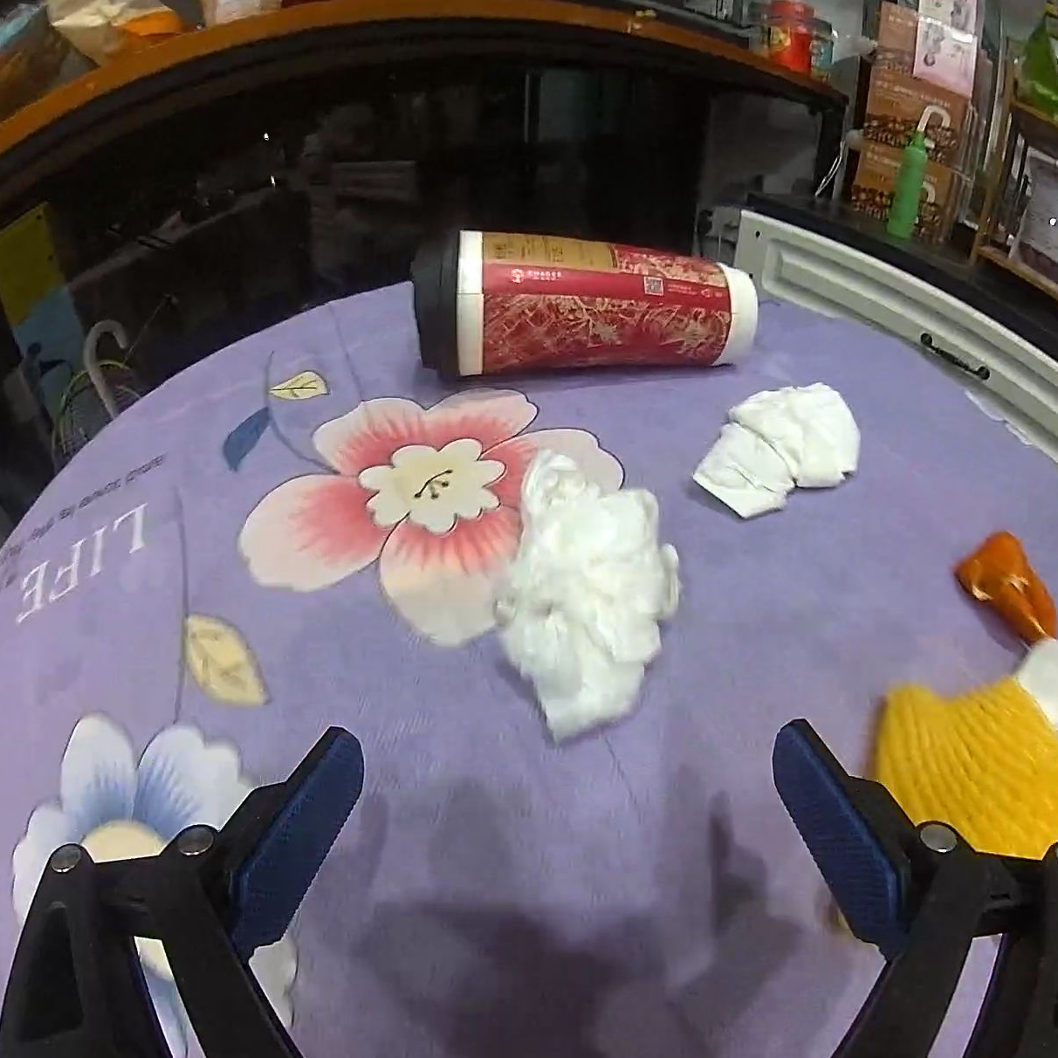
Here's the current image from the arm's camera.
A person stands in front of the camera, facing it. Which of their hands, left or right, is farther from the orange wrapper?
Answer: right
Dragging the mouse pointer from the orange wrapper to the red canister in this image, which way would it move, right or left?
Answer: left
If they were exactly equal in size, which would fill less of the frame: the red canister or the crumpled white tissue?
Answer: the red canister
Which wording, closer to or farther from, turns 'the red canister is ___ the lens than the crumpled white tissue' into a correct statement?
Answer: farther from
With scissors working down from the picture's top, which of the red canister or the orange wrapper do they reach first?
Answer: the red canister
